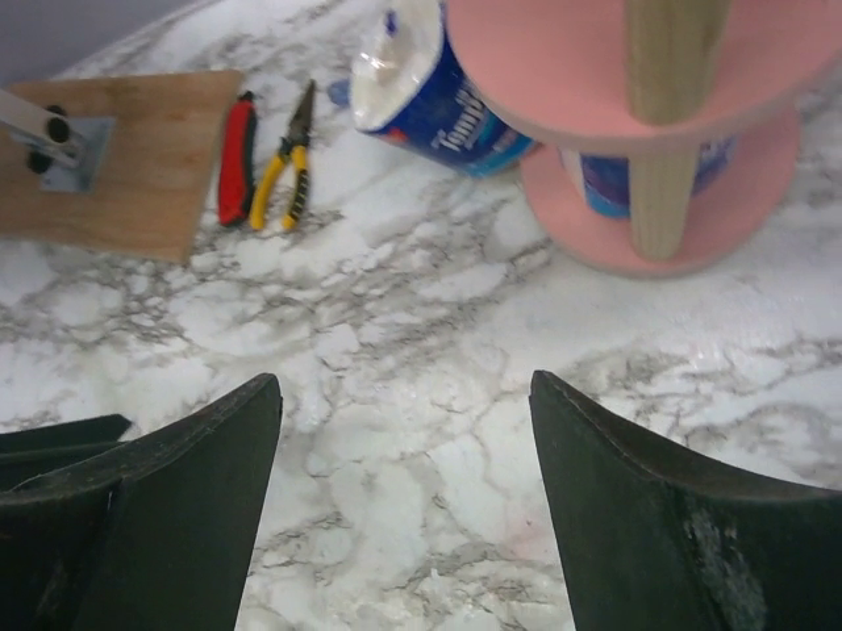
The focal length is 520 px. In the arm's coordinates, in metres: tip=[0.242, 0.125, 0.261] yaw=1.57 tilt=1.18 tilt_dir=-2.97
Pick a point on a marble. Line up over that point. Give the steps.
Marble: pixel (404, 316)
Where the gripper would land: (552, 430)
Offset right in the picture ≈ -0.113 m
Offset up in the picture ≈ 0.098 m
Picture right, in the arm's axes = (cos(yaw), sin(yaw)) = (cos(1.57), sin(1.57)) = (0.001, 1.000)
Picture up, in the arm's axes = (-sin(yaw), cos(yaw)) = (-1.000, 0.001)
Move = offset right * picture right + offset up * picture up = -0.113 * (0.001, 1.000) + 0.098 * (-1.000, 0.001) = (-0.098, -0.113) m
Target = tip + move = (0.242, 0.125) + (-0.098, -0.113) = (0.144, 0.012) m
Length of the move = sqrt((-0.098)^2 + (-0.113)^2) = 0.150 m
Lined up before moving (within 0.02 m)? 0.150 >= 0.02, so no
